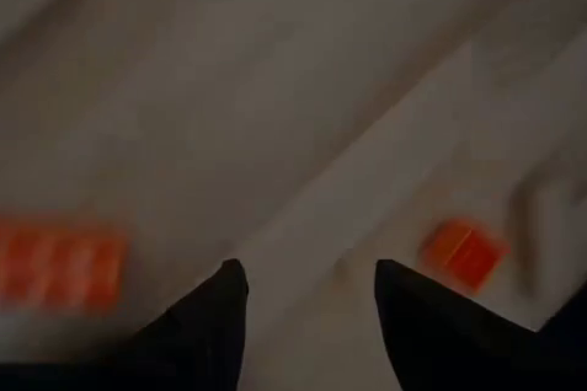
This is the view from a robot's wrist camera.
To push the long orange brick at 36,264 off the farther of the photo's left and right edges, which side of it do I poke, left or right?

left

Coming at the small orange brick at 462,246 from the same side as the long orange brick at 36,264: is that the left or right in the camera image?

left

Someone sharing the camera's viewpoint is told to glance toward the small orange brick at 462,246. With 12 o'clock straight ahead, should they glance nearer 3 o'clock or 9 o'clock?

3 o'clock

